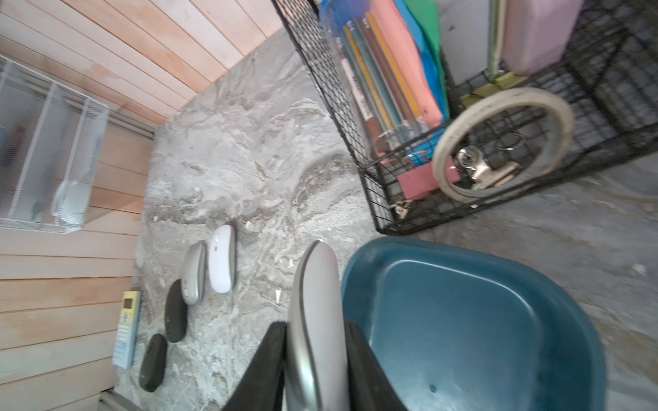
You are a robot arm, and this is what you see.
Camera distance of the surface at (x=92, y=163)?
59.3 centimetres
From where this photo was taken, how far away is the surface at (x=411, y=361)?
22.7 centimetres
which of the surface at (x=108, y=250) and the surface at (x=219, y=291) does the camera see from farther away
the surface at (x=108, y=250)
Which one's nearer, the surface at (x=257, y=204) or the surface at (x=416, y=279)?
the surface at (x=416, y=279)
Depth estimate for the surface at (x=299, y=62), please.
41.1 centimetres
How far from the surface at (x=92, y=163) is the surface at (x=219, y=291)?
51.4 centimetres
how far the surface at (x=299, y=62) from the surface at (x=257, y=204)
24.8 centimetres
